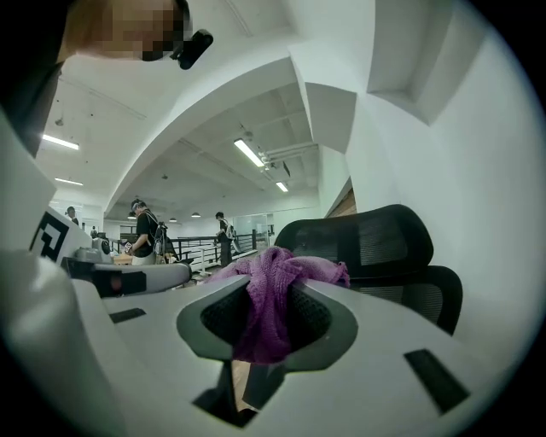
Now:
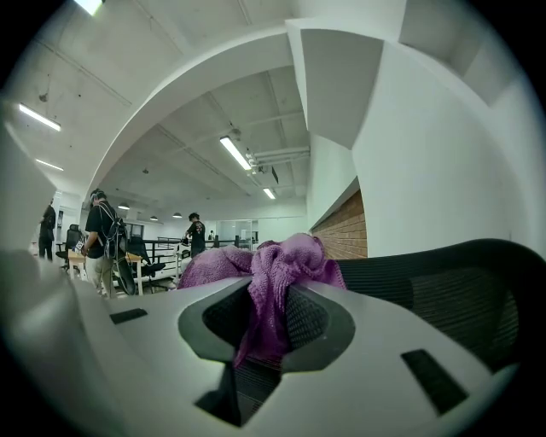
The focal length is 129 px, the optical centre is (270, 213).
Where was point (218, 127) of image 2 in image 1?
[231, 131]
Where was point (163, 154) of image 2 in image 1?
[180, 160]
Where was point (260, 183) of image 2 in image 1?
[273, 177]
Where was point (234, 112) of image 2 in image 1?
[244, 115]
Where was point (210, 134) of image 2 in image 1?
[224, 138]
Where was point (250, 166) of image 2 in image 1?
[263, 163]
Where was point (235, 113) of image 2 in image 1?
[245, 117]
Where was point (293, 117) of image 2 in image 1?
[299, 115]
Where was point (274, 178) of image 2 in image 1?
[286, 172]
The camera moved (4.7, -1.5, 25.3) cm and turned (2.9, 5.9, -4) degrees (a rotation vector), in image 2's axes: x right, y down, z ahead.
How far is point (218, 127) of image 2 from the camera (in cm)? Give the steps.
Match in image 1: (231, 131)
Lens distortion: too large to triangulate
Depth by eye ≈ 222.9 cm
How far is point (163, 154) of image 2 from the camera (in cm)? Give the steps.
Match in image 1: (180, 160)
Lens distortion: too large to triangulate
Depth by eye ≈ 274.3 cm
